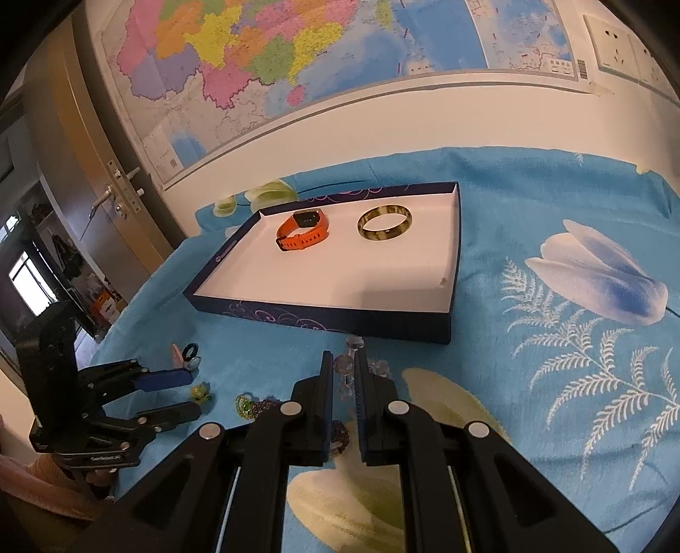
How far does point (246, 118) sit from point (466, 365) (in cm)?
47.9

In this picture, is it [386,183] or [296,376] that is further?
[386,183]

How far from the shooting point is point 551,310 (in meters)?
0.143

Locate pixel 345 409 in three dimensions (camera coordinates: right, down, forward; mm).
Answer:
(2, 73, 153)

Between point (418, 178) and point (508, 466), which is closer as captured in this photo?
point (508, 466)

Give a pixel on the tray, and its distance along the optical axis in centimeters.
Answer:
[323,317], 18.8 centimeters

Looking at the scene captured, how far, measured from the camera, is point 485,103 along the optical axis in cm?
22.9

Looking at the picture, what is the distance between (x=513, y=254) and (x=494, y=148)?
7.25 inches

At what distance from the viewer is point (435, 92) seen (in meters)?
0.247

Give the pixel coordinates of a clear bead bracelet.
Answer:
[345,367]

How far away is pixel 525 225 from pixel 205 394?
1.123 feet

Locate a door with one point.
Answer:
(106, 200)

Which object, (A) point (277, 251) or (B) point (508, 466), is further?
(A) point (277, 251)

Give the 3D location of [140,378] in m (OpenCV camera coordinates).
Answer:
(-0.185, 0.077, 0.177)

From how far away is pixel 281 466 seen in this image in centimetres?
5.1

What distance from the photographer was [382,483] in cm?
11.2

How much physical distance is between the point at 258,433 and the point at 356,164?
381 millimetres

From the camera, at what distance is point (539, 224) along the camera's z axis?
202mm

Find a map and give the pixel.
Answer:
[298,64]

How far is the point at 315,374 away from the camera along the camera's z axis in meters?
0.181

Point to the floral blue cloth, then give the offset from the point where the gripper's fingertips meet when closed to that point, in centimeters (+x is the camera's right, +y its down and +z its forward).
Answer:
[553,383], offset (12.5, 1.7, -1.9)

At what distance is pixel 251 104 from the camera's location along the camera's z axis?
1.100ft
